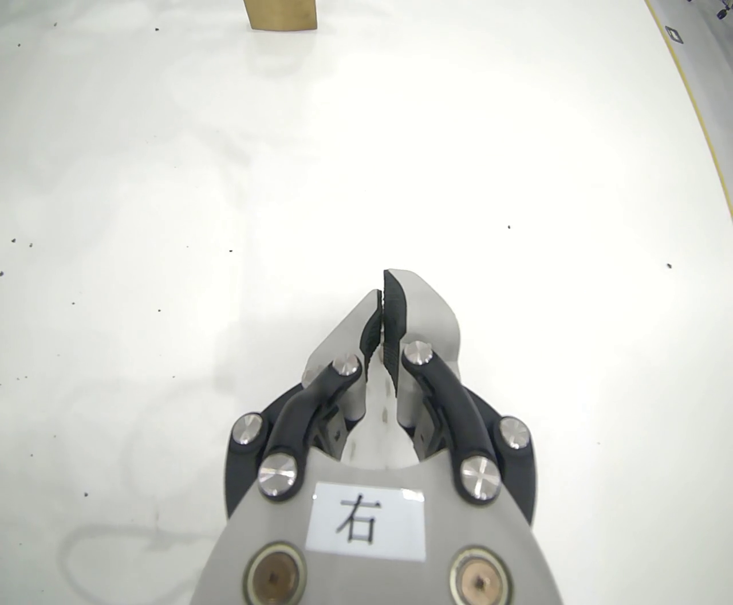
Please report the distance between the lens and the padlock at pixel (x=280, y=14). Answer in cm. 16.4 cm
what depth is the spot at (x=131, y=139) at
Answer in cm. 15.9 cm
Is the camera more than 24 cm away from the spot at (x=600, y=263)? No
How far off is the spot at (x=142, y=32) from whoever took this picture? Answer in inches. 6.8 in
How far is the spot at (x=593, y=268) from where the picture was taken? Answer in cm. 15.1 cm
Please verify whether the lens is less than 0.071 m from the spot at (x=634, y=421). No
